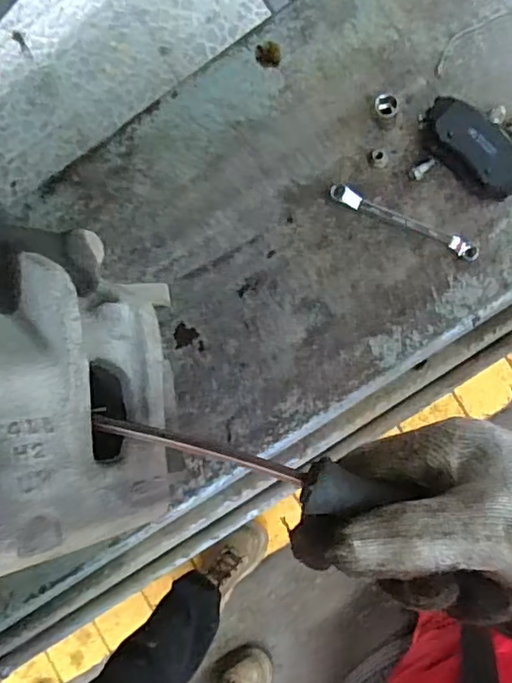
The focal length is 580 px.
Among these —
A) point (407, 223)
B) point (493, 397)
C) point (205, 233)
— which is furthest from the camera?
point (493, 397)

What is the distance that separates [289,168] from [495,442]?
59.7 centimetres

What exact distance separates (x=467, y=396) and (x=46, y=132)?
52.84 inches

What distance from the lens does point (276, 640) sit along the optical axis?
1.335 meters

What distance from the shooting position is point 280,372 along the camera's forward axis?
733 millimetres

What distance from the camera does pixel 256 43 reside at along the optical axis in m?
0.803

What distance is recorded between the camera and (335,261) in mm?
737

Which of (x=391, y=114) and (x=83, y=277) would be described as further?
(x=391, y=114)

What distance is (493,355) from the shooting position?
2.616 feet

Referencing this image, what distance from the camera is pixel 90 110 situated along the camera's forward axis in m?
1.683

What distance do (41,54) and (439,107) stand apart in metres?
1.392

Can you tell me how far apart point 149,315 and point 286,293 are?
0.476 metres

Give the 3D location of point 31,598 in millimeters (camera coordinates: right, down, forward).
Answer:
(-285, 330, 749)

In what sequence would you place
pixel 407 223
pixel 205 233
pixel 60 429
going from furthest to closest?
pixel 205 233
pixel 407 223
pixel 60 429

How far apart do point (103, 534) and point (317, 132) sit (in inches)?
25.05

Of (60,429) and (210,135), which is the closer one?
(60,429)

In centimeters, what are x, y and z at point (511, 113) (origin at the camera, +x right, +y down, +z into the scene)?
(30.6, -27.0, 69.3)

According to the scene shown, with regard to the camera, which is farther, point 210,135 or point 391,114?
point 210,135

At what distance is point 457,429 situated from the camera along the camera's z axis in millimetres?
250

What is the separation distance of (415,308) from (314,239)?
0.510 ft

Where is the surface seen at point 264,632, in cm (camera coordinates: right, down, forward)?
(2.0, 69.8, 133.2)

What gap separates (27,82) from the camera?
1.771 meters

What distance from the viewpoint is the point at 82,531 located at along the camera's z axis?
0.248 meters
